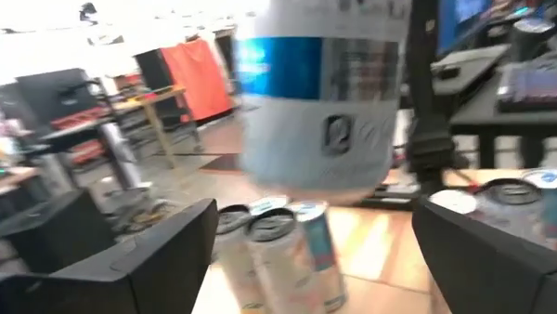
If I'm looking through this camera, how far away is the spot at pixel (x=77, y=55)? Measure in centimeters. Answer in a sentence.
The spot at pixel (x=77, y=55) sits 453 cm from the camera.
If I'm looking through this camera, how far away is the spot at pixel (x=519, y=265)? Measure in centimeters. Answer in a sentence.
The spot at pixel (x=519, y=265) sits 6 cm from the camera.
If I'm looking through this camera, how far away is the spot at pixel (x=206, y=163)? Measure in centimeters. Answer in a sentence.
The spot at pixel (x=206, y=163) sits 401 cm from the camera.
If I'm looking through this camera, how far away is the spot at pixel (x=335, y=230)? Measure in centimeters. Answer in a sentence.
The spot at pixel (x=335, y=230) sits 59 cm from the camera.
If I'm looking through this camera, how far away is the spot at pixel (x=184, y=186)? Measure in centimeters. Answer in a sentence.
The spot at pixel (x=184, y=186) sits 347 cm from the camera.
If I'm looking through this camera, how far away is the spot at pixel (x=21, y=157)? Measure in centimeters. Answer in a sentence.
The spot at pixel (x=21, y=157) sits 273 cm from the camera.
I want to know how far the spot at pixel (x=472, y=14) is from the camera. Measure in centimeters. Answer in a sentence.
The scene depth at the spot at pixel (x=472, y=14) is 91 cm.
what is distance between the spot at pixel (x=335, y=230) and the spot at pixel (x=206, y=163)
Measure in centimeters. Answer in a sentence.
The spot at pixel (x=335, y=230) and the spot at pixel (x=206, y=163) are 358 cm apart.
